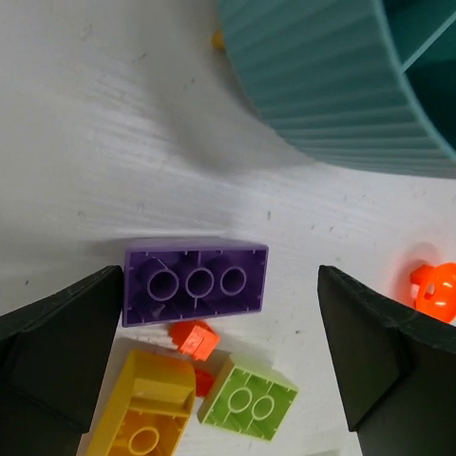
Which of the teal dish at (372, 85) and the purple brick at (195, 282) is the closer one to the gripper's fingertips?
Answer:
The purple brick
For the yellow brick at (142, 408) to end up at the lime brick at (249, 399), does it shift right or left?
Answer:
Right
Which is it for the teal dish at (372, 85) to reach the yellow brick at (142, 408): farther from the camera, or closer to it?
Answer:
Farther
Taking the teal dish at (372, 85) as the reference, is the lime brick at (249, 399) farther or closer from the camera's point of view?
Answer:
Farther
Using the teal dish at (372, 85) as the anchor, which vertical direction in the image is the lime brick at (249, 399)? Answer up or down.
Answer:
Down
